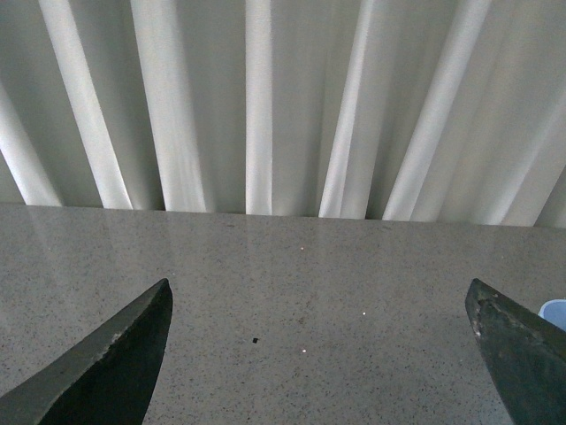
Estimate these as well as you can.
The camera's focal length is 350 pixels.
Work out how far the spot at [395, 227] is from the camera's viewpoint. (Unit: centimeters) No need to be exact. 64 cm, roughly.
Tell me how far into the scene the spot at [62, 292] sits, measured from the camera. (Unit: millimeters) Roughly 474 mm from the viewpoint.
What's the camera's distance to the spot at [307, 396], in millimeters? Approximately 357 mm.
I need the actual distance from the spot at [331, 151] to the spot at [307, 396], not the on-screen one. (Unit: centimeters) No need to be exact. 38 cm
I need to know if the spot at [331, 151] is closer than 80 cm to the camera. Yep
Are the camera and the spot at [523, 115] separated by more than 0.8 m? Nope
